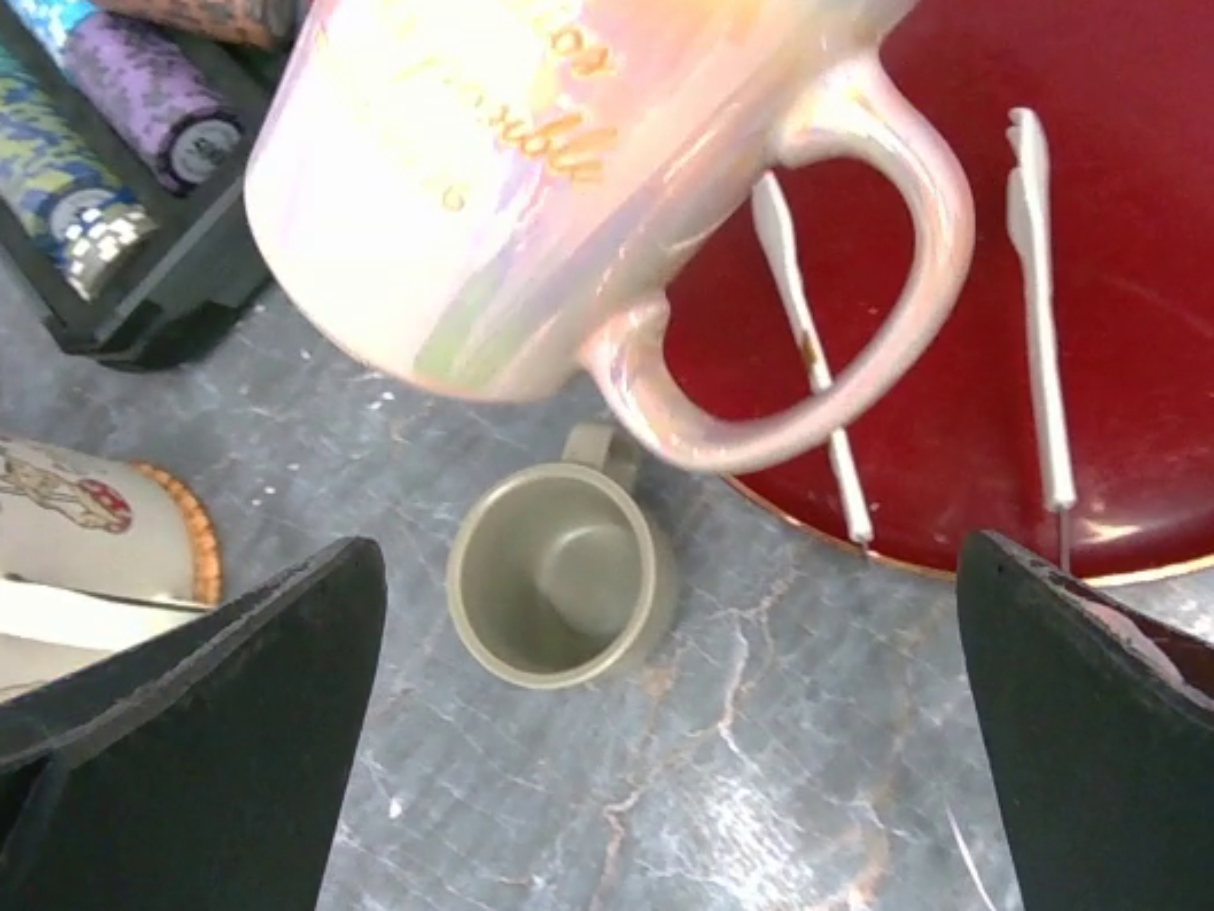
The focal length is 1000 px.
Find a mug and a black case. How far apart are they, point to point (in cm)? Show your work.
Mug: at (586, 49), depth: about 14.6 cm
Black case: at (131, 331), depth: about 36.8 cm
Gap in the image plane: about 19.1 cm
Depth gap = 36.8 - 14.6 = 22.2 cm
Distance = sqrt(gap in the image plane^2 + depth gap^2) = sqrt(19.1^2 + 22.2^2) = 29.3 cm
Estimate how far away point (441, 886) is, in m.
0.339
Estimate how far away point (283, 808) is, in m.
0.110
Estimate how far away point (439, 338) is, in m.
0.184
